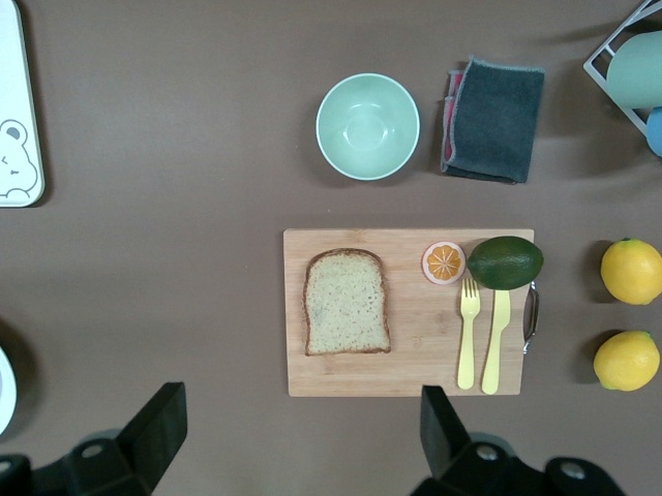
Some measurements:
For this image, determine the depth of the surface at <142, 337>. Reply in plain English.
From the lens, the surface at <142, 337> is about 0.57 m away.
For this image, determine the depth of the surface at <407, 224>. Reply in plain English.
From the lens, the surface at <407, 224> is about 0.54 m away.
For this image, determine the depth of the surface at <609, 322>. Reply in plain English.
From the lens, the surface at <609, 322> is about 0.56 m away.
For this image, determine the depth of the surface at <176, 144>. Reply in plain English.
From the lens, the surface at <176, 144> is about 0.52 m away.
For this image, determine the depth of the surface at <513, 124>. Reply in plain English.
From the lens, the surface at <513, 124> is about 0.50 m away.
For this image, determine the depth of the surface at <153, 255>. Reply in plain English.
From the lens, the surface at <153, 255> is about 0.55 m away.
